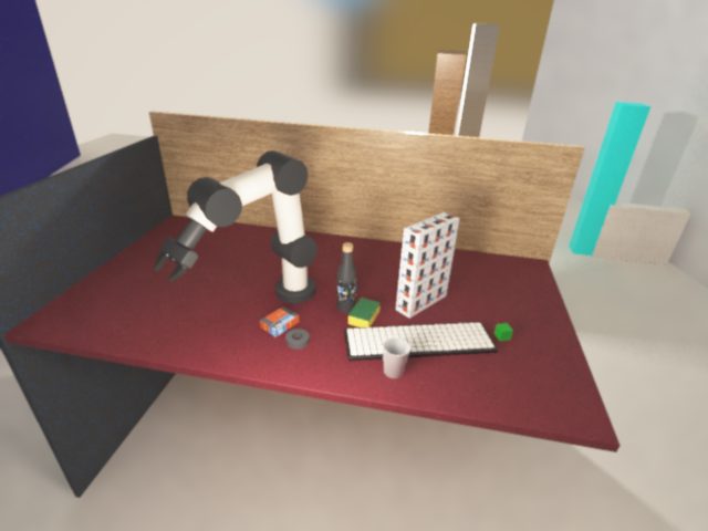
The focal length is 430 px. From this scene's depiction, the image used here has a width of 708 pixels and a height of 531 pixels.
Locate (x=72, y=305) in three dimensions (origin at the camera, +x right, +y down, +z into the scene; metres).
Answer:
(-0.897, 0.129, 1.365)

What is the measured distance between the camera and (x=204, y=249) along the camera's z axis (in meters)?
1.712

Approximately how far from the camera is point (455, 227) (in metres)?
1.341

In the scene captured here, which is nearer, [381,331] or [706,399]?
[381,331]

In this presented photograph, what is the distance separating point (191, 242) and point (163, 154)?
92.7 centimetres

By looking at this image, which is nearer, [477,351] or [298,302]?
[477,351]

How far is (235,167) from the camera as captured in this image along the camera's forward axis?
1805 millimetres

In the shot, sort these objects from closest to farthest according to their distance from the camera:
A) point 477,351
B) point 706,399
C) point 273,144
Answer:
point 477,351 → point 273,144 → point 706,399

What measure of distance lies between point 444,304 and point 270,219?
0.879 metres

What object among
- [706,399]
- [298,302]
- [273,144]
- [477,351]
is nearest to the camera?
[477,351]

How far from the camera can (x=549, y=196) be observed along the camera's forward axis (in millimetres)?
1611

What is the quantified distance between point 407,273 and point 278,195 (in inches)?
17.77

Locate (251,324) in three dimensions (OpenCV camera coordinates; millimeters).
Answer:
(-314, 182, 1315)

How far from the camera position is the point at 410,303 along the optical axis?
4.408 ft

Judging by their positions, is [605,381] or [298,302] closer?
[298,302]

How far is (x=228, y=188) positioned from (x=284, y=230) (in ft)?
0.803

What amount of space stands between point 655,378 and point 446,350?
1740 mm

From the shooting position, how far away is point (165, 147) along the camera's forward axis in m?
1.822

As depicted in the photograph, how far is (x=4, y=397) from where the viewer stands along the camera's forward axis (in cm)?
202.1

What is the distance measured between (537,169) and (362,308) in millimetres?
838

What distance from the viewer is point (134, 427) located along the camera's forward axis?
190.3cm

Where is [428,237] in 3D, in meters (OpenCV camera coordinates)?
(0.219, -0.083, 1.257)

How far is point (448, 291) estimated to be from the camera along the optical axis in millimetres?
1512
